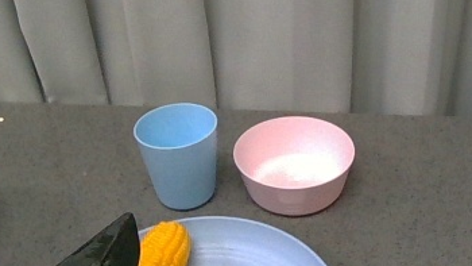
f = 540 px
Operator: how far should the hand go to the side and up or down to be in front of the corn
Robot: Left by 0.120 meters and down by 0.240 meters.
Operator: How much more forward travel do the fingers need to be level with the corn?
Robot: About 0.236 meters.
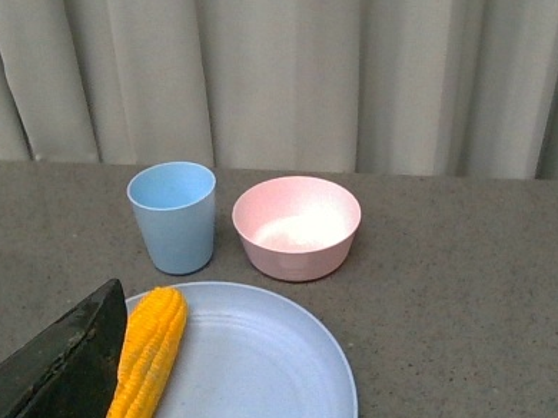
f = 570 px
Operator: how far should the hand go to the side and up or down to be in front of the corn
Robot: Left by 0.114 meters and down by 0.235 meters.
Operator: How much more forward travel do the fingers need to be level with the corn?
Robot: About 0.223 meters.
